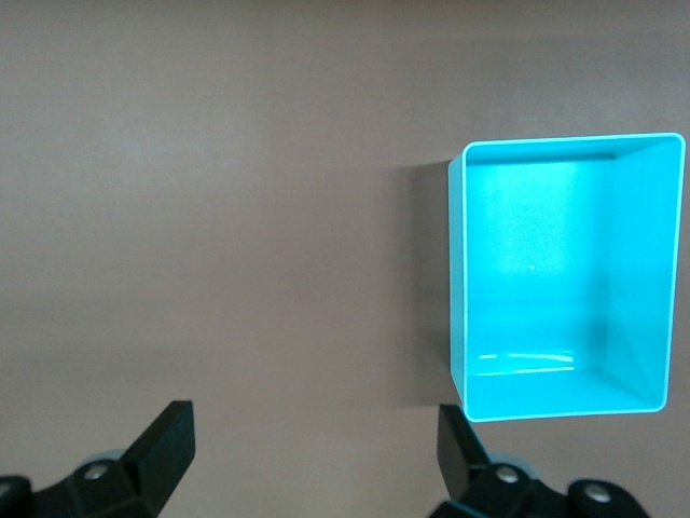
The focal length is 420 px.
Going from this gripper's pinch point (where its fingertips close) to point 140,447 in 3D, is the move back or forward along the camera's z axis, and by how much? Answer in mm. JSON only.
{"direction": "back", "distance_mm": 46}

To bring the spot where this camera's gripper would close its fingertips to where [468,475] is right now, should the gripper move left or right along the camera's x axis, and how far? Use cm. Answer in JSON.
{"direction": "right", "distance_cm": 4.4}

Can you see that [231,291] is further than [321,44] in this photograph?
Yes

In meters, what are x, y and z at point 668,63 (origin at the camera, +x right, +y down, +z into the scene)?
(0.408, -0.250, 0.525)

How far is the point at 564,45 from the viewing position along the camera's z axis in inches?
20.50

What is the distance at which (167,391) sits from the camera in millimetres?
582

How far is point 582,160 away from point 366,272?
319 millimetres

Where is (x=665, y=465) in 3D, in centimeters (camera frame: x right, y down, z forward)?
(46.5, 29.9, 60.5)

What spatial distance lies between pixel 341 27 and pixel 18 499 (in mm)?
546

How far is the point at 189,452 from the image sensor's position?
147mm

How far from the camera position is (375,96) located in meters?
0.527

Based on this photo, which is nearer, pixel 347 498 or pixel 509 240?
pixel 509 240

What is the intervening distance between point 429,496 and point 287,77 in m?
0.617

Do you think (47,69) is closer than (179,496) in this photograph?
Yes

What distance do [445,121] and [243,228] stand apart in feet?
0.974

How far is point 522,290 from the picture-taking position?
566 mm

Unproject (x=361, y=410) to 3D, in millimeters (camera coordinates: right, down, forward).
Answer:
(20, 212, 589)

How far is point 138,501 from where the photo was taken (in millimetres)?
92

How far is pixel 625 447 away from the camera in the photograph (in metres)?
0.601

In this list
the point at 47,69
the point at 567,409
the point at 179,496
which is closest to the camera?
the point at 567,409

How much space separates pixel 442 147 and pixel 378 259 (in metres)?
0.167

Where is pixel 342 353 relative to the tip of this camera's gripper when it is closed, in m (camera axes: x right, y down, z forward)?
(0.004, 0.068, 0.414)

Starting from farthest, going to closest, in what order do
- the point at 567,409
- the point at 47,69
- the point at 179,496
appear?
1. the point at 179,496
2. the point at 47,69
3. the point at 567,409

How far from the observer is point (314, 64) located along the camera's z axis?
1.708 feet

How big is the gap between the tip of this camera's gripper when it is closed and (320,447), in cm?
48.1

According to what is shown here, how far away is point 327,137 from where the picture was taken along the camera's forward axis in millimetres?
534

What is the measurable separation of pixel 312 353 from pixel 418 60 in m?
0.407
